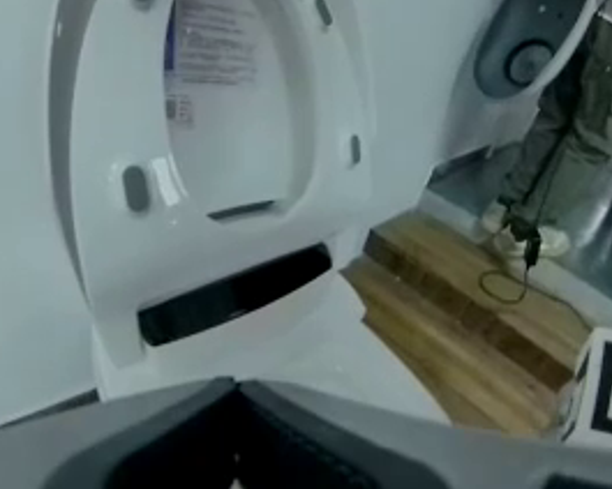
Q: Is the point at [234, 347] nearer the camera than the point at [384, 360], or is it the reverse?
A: point at [234, 347]
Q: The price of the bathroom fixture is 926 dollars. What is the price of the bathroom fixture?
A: The bathroom fixture's price is 926 dollars.
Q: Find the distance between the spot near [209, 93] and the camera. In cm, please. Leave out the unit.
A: 36.2
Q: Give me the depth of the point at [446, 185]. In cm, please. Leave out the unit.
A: 151.5
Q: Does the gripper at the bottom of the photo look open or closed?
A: It looks closed
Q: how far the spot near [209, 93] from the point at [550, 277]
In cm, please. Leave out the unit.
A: 131.7
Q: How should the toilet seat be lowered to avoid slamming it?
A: Slowly and gently
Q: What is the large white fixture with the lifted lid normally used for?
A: It is a toilet, used for getting rid of human waste.
